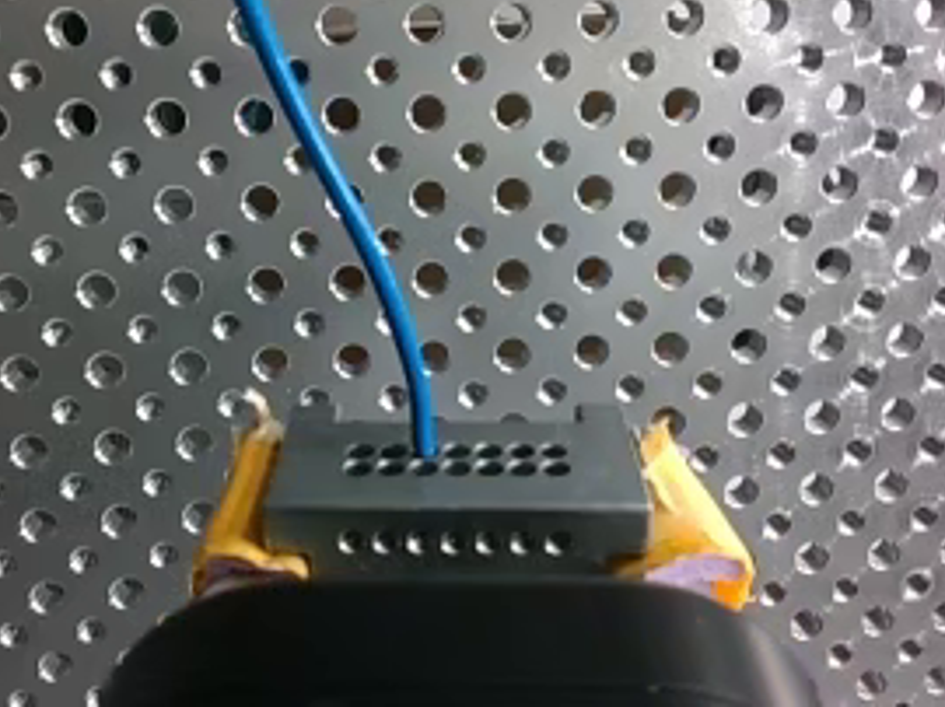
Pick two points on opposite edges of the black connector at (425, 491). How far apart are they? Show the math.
True span ≈ 4.0 cm
Edge pixels: (271, 491), (645, 491)
Span in the image = 645 - 271 = 374 px
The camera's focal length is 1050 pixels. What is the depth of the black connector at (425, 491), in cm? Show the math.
Distance from the camera = focal length · true span / span in the image = 1050 · 4.0 / 374 = 11.2 cm
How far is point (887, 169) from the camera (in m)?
0.258
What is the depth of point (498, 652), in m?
0.076
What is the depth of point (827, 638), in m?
0.291
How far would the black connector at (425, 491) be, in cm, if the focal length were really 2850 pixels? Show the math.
Distance from the camera = focal length · true span / span in the image = 2850 · 4.0 / 374 = 30.5 cm
